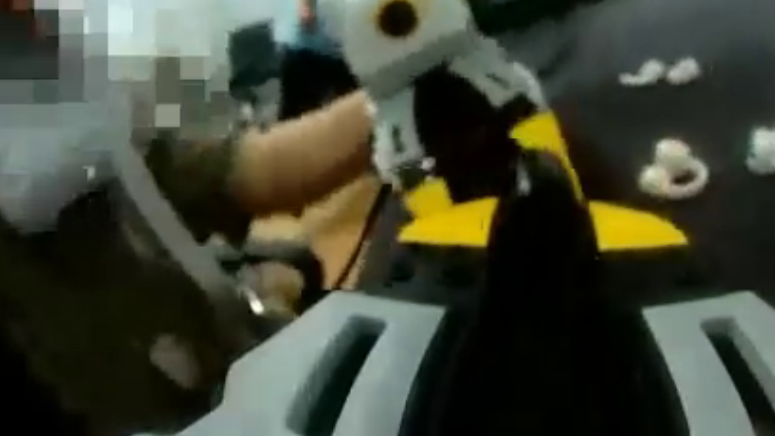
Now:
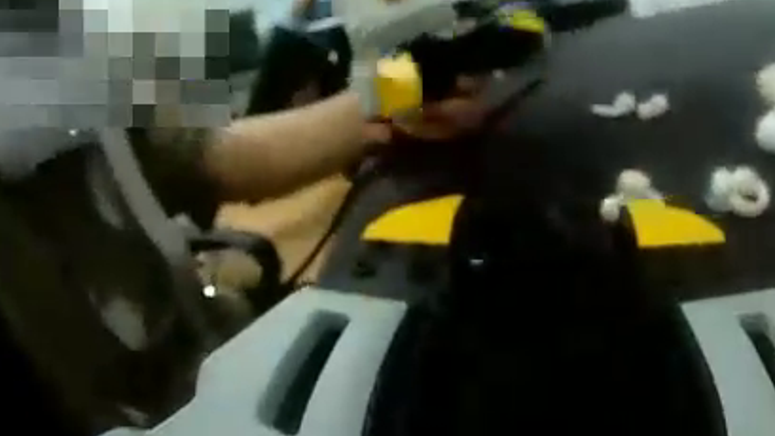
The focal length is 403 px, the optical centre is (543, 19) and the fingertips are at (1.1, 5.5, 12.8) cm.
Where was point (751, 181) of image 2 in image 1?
out of view
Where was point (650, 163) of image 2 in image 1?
[687, 130]
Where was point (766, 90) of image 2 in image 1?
out of view
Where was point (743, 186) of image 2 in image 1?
out of view
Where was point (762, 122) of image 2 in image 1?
out of view
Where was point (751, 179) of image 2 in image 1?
out of view
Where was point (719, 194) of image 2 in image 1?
[760, 156]
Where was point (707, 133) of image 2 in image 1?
[741, 94]
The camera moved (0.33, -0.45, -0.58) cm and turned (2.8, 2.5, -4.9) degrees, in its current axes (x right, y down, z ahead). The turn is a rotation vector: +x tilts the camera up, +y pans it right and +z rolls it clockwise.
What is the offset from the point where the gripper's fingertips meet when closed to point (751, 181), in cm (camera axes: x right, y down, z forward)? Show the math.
In image 1: out of view, so can't triangulate
Depth ≈ 15.3 cm
Right of the camera ≈ 9.3 cm
Down from the camera ≈ 7.2 cm
From the fingertips = (right, down, depth) - fingertips = (9.3, 7.2, 15.3) - (1.1, 5.5, 12.8) = (8.2, 1.7, 2.5) cm
Between the fingers? no
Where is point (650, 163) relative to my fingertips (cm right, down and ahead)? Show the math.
In image 1: (687, 130)
Lens distortion: small
With the camera's turn undone = (687, 130) rotated by (-2.8, -2.5, 4.9) degrees = (659, 161)
Shift in x = 659 - 650 = 9 px, too small to triangulate
Depth ≈ 20.9 cm
Right of the camera ≈ 6.0 cm
Down from the camera ≈ 8.0 cm
From the fingertips = (right, down, depth) - fingertips = (6.0, 8.0, 20.9) - (1.1, 5.5, 12.8) = (4.9, 2.5, 8.1) cm
Between the fingers? no
